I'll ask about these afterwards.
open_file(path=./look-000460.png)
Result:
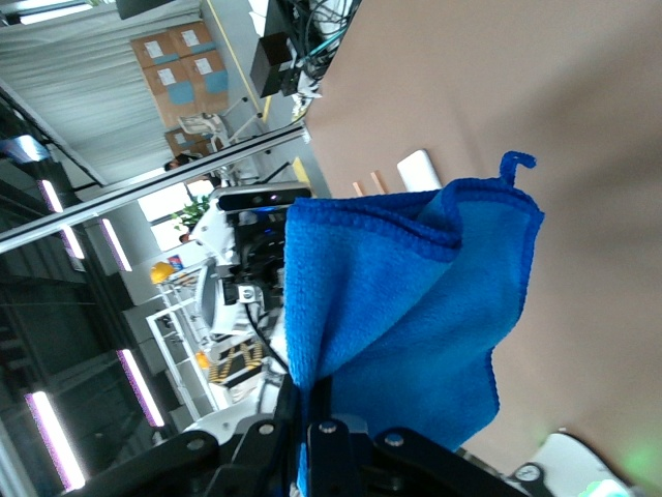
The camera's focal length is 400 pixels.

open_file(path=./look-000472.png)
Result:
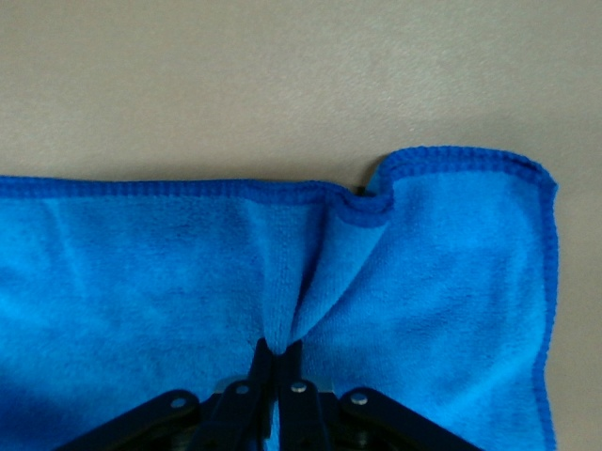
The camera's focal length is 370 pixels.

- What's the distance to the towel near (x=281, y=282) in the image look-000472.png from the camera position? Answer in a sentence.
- The depth is 0.142 m.
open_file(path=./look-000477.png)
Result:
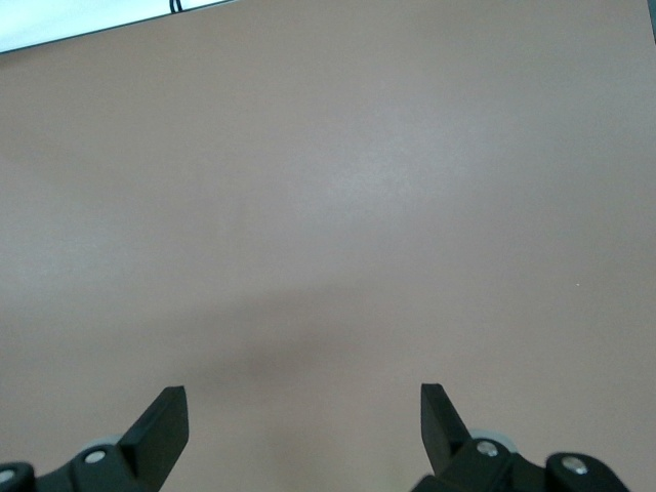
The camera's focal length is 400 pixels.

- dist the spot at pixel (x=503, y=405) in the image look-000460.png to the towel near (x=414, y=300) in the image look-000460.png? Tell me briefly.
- About 0.934 m, straight-line.
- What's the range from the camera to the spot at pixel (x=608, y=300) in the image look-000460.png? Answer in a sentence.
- The depth is 0.558 m.
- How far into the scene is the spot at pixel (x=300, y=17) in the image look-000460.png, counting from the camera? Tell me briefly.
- About 0.997 m.
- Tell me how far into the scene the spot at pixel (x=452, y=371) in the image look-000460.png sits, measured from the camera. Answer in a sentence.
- I'd estimate 0.170 m.
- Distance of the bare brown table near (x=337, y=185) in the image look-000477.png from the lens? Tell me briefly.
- Roughly 0.660 m from the viewpoint.
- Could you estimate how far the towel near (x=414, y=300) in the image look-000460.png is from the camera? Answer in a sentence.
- I'd say 0.149 m.
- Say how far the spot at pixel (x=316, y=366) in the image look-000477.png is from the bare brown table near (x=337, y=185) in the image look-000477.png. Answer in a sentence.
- My estimate is 0.310 m.
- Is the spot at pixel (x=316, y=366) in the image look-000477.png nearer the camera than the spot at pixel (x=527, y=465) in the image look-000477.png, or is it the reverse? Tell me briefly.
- The spot at pixel (x=527, y=465) in the image look-000477.png.
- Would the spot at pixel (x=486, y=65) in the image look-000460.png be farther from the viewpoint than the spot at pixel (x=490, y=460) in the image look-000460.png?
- nope
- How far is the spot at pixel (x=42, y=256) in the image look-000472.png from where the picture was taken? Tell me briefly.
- Close to 0.146 m.
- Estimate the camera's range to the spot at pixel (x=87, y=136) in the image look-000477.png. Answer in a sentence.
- It's roughly 0.662 m from the lens.
